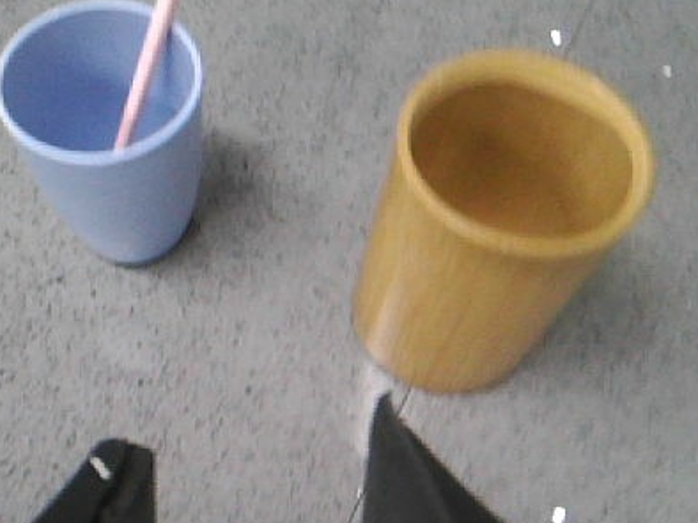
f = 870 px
In this picture, the blue cup at x=64, y=70 is left of the gripper or right?
left

depth from camera for the blue cup at x=64, y=70
No need to be exact.
361mm

How should the TCP move vertically in its camera image, up or down, to point straight at the blue cup at x=64, y=70?
up

